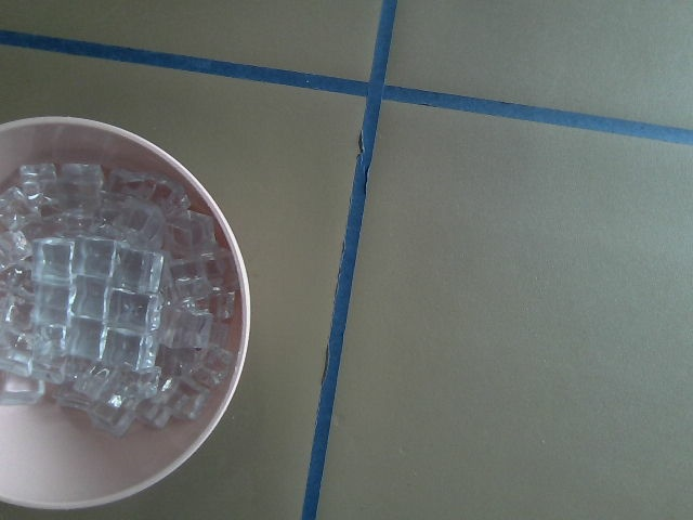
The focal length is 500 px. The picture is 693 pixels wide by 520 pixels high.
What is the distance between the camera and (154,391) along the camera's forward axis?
30.4 cm

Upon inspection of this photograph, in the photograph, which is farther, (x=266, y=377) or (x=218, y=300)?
(x=266, y=377)

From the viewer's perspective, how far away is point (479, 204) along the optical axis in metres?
0.347

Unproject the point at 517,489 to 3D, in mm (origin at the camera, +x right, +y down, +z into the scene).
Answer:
(119, 162, 351)

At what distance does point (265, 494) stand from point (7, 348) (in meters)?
0.193

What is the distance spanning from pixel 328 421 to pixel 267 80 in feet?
0.796

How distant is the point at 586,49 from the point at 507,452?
0.285m

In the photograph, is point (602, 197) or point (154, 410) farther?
point (602, 197)

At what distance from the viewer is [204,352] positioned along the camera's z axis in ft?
1.004

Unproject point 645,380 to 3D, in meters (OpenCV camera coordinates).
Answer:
(0.208, 0.085, 0.348)

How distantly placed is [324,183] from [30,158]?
179mm

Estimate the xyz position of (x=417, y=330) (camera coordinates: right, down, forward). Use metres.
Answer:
(0.049, 0.051, 0.350)

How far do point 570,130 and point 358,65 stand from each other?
0.152 metres

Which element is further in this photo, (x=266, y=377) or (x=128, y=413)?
(x=266, y=377)

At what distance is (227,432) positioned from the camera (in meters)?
0.354

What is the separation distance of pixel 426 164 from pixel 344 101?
71 millimetres

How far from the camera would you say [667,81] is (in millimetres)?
343

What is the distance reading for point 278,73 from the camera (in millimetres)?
348

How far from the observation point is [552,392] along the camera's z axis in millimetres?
349

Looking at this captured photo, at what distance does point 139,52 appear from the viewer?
35.0 centimetres

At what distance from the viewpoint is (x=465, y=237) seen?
348 millimetres
